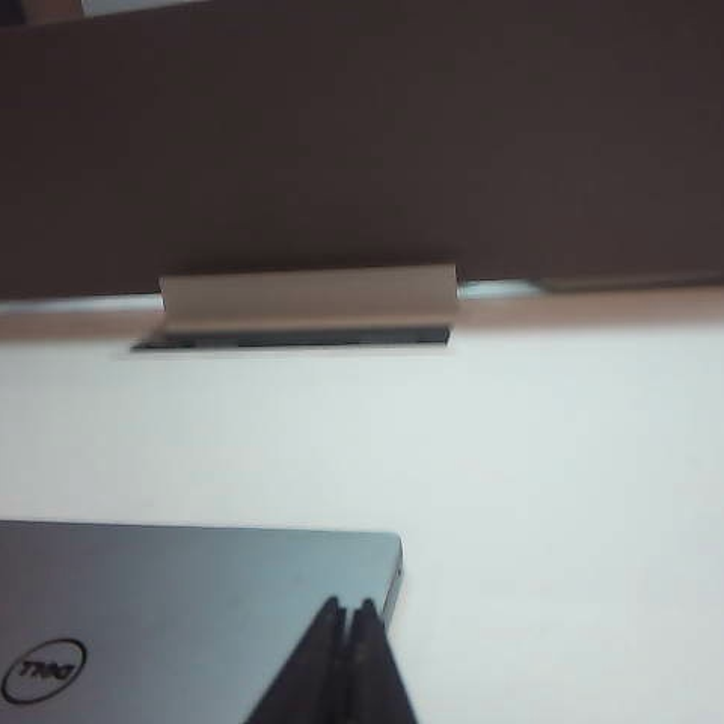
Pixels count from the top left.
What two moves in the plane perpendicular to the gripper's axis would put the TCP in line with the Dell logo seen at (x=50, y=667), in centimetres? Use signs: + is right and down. (-17.8, 23.1)
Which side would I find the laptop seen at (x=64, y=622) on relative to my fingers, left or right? left
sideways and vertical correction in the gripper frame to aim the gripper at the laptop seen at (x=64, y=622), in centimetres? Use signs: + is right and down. (-18.5, 23.5)
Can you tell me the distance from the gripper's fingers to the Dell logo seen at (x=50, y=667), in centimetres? 32.7
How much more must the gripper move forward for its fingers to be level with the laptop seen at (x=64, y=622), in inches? 7.0
